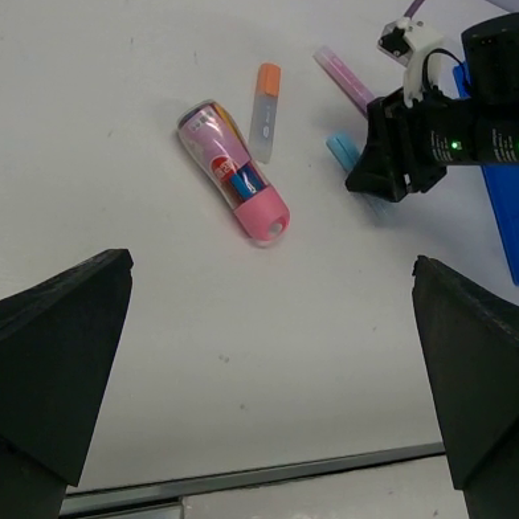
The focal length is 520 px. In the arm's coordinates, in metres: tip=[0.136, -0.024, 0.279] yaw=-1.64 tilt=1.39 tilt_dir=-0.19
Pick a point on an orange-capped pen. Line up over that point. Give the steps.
Orange-capped pen: pixel (264, 110)
Spot straight below the gripper: (75, 384)
Gap right in the picture ≈ 0.130 m
Gap up in the picture ≈ 0.276 m
Picture right, in the arm's axes = (cos(yaw), sin(yaw)) = (cos(-1.64), sin(-1.64)) = (-0.069, -0.998)
Picture up, in the arm's axes = (-sin(yaw), cos(yaw)) = (0.998, -0.069)
Move = gap right · picture right + gap up · picture up = 0.130 · (-0.069, -0.998) + 0.276 · (0.998, -0.069) = (0.266, -0.149) m
New position = tip + move = (0.136, -0.024) + (0.266, -0.149) = (0.402, -0.173) m
Length of the move = √(0.266² + (-0.149)²) = 0.305 m
Lined up already (within 0.02 m)? 0.305 ≥ 0.02, so no
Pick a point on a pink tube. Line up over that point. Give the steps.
Pink tube: pixel (233, 172)
Spot straight below the gripper: (75, 384)
Gap right in the picture ≈ 0.092 m
Gap up in the picture ≈ 0.179 m
Picture right, in the arm's axes = (cos(yaw), sin(yaw)) = (cos(-1.64), sin(-1.64)) = (-0.069, -0.998)
Picture up, in the arm's axes = (-sin(yaw), cos(yaw)) = (0.998, -0.069)
Move = gap right · picture right + gap up · picture up = 0.092 · (-0.069, -0.998) + 0.179 · (0.998, -0.069) = (0.172, -0.104) m
New position = tip + move = (0.136, -0.024) + (0.172, -0.104) = (0.308, -0.128) m
Length of the move = √(0.172² + (-0.104)²) = 0.201 m
Lined up already (within 0.02 m)? 0.201 ≥ 0.02, so no
